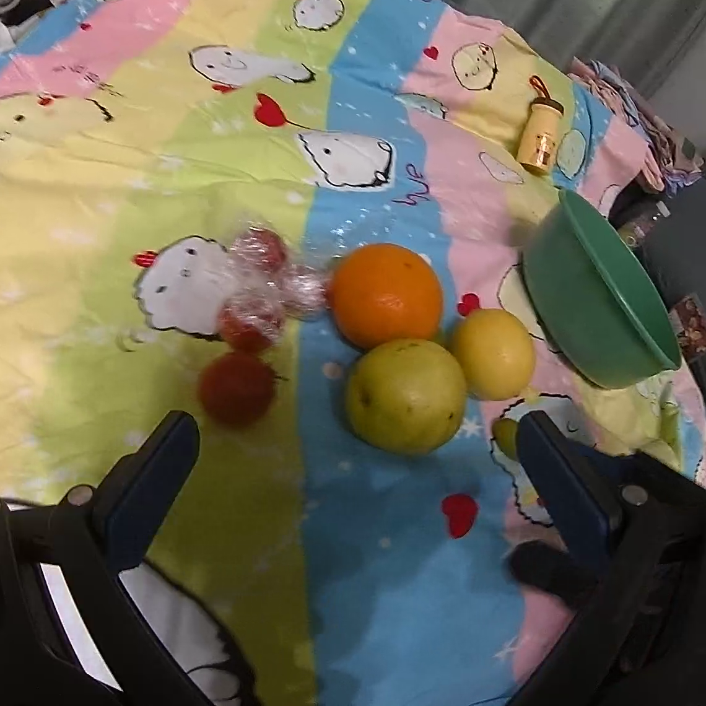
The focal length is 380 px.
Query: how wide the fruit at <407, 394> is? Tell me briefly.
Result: The true width of the fruit at <407, 394> is 5.4 centimeters.
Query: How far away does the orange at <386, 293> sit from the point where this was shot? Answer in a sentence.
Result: The z-distance from the camera to the orange at <386, 293> is 19.3 centimeters.
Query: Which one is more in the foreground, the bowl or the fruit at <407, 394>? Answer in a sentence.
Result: Of the two, the bowl and the fruit at <407, 394>, the one nearest the camera is the fruit.
